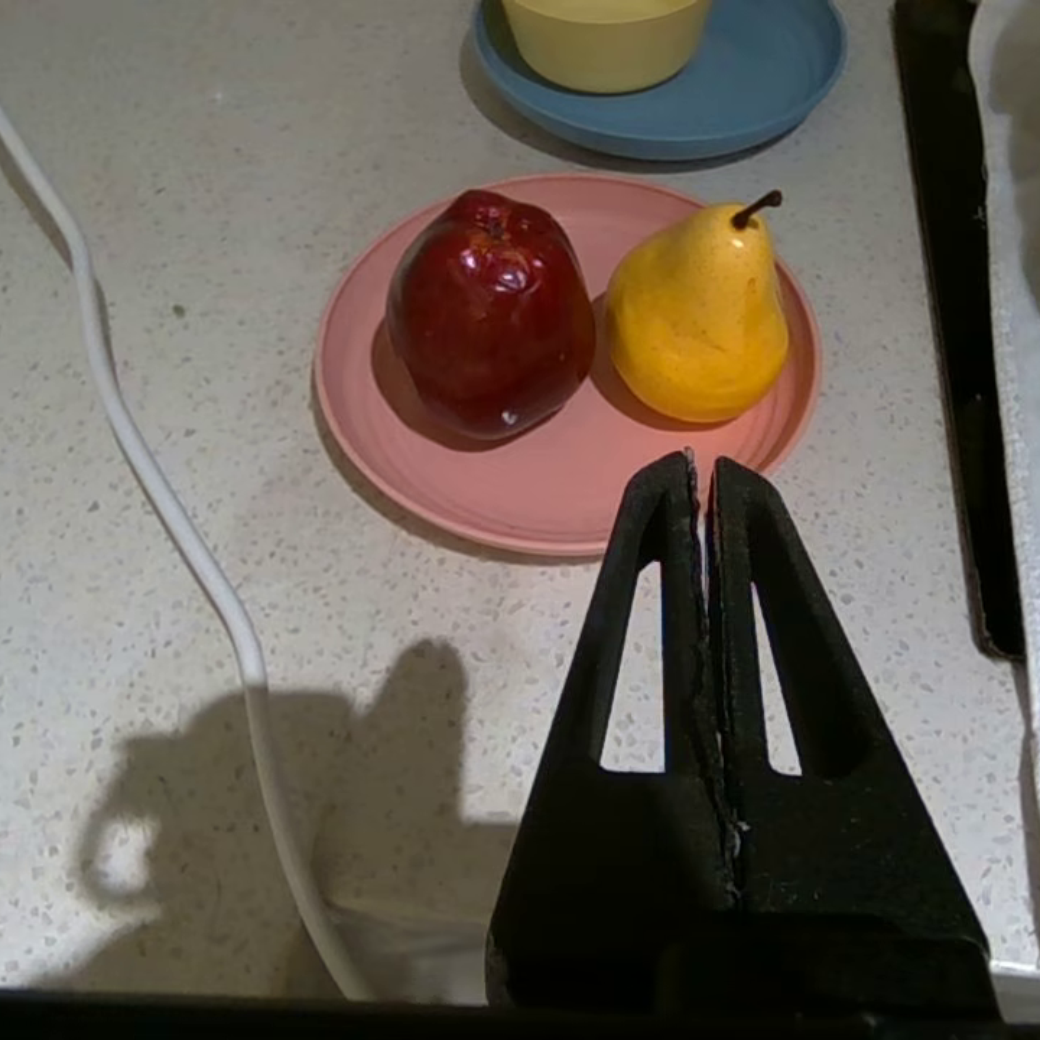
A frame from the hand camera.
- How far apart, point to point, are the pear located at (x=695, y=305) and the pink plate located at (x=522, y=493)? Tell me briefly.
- Just about 9.0 cm.
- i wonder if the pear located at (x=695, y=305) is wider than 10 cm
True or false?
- false
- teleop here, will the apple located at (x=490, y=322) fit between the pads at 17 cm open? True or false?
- true
